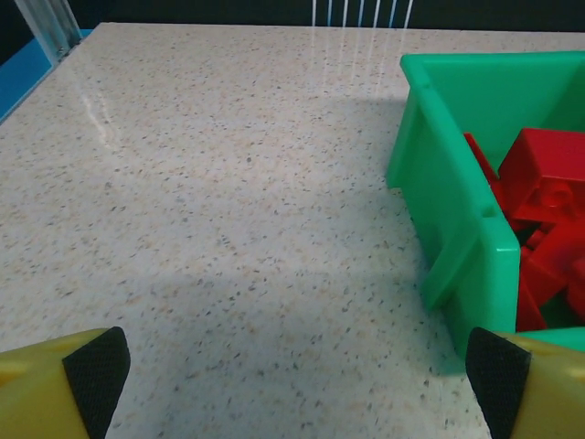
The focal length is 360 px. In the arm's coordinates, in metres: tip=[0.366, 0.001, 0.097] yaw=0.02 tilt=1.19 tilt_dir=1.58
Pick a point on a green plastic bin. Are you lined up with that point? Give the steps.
Green plastic bin: at (488, 95)
Spot straight below the gripper: (294, 424)
Gap right in the image ≈ 0.121 m
Gap up in the image ≈ 0.172 m
Image right, in the arm's axes = (cos(yaw), sin(yaw)) = (cos(0.02), sin(0.02)) = (1.000, 0.020)
Image up, in the arm's axes = (-sin(yaw), cos(yaw)) = (-0.020, 1.000)
Move = gap right * image right + gap up * image up = 0.121 * (1.000, 0.020) + 0.172 * (-0.020, 1.000) = (0.118, 0.174) m
New position = tip + move = (0.366, 0.001) + (0.118, 0.174) = (0.484, 0.175) m
Length of the move = sqrt(0.118^2 + 0.174^2) = 0.210 m
Lined up (within 0.02 m)? 0.210 >= 0.02, so no
